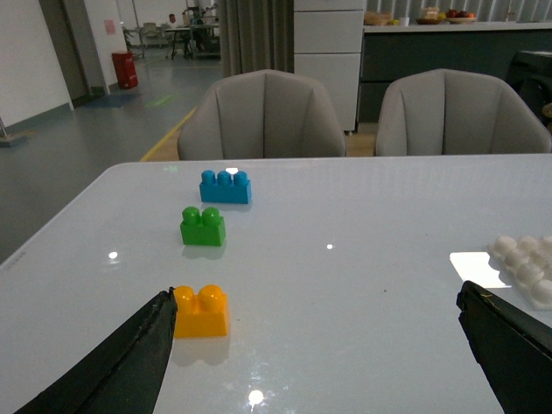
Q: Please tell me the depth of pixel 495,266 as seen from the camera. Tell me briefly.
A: In this image, the depth of pixel 495,266 is roughly 19.2 inches.
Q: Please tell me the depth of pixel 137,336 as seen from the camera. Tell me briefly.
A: In this image, the depth of pixel 137,336 is roughly 3.1 inches.
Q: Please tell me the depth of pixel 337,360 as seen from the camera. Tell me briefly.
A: In this image, the depth of pixel 337,360 is roughly 14.6 inches.
